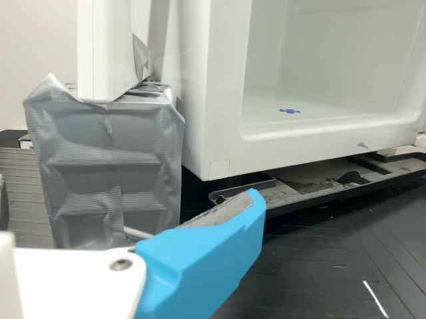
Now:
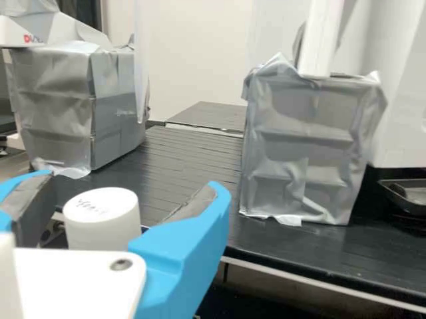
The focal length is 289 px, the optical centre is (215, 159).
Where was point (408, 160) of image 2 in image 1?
[234, 168]
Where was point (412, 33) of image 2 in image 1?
[206, 45]
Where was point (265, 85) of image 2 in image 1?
[42, 112]
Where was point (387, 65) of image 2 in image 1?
[195, 78]
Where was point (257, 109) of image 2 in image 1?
[41, 141]
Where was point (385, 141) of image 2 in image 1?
[207, 155]
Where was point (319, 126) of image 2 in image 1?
[121, 152]
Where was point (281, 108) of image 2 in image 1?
[70, 137]
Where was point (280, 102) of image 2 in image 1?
[67, 129]
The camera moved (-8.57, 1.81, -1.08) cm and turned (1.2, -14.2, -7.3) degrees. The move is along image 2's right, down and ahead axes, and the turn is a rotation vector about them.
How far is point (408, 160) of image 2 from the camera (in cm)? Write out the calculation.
Match in image 1: (234, 168)
Lens distortion: small
Without the rotation = (234, 168) rotated by (-1.2, 14.2, 7.3) degrees = (307, 182)
Disparity in x = 307 − 408 = -101 px
Pixels from centre = 307 − 215 = 92 px
Depth = (focal length × move right − pixels from centre × move ahead) ÷ disparity = (289 × (-8.57) − 92 × (-1.08)) ÷ (-101) = (-2476.73 − (-99.36)) ÷ (-101) = -2377.37 ÷ (-101) = 23.5 cm
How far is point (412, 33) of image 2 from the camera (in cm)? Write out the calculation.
Match in image 1: (206, 45)
Lens distortion: small
Without the rotation = (206, 45) rotated by (-1.2, 14.2, 7.3) degrees = (293, 53)
Disparity in x = 293 − 412 = -119 px
Pixels from centre = 293 − 215 = 78 px
Depth = (focal length × move right − pixels from centre × move ahead) ÷ disparity = (289 × (-8.57) − 78 × (-1.08)) ÷ (-119) = (-2476.73 − (-84.24)) ÷ (-119) = -2392.49 ÷ (-119) = 20.1 cm
